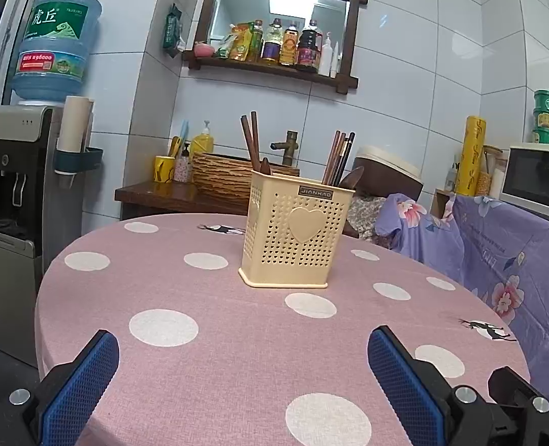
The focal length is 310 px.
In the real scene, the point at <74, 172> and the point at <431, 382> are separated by 950 mm, point to point.
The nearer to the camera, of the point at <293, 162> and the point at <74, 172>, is the point at <74, 172>.
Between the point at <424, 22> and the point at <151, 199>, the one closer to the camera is the point at <151, 199>.
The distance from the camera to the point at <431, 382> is 73 mm.
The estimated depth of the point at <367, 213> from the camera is 1120 mm.
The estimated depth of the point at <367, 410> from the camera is 221 mm.
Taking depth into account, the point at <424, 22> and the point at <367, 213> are 1060 mm apart.
